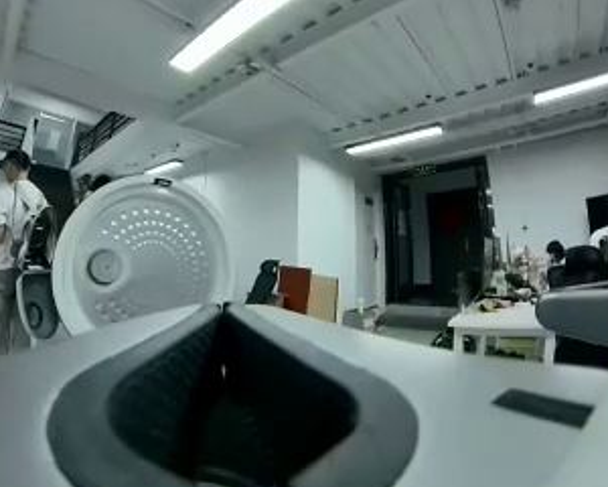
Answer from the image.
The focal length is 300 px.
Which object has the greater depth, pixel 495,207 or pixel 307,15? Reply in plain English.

That's pixel 495,207.

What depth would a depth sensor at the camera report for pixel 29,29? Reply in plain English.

Approximately 1.48 meters.

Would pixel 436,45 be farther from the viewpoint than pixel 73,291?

yes

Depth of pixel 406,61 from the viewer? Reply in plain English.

It's about 2.62 meters away.

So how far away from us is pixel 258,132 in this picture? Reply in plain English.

Roughly 4.09 meters from the viewpoint.

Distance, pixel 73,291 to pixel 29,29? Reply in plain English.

approx 2.97 meters

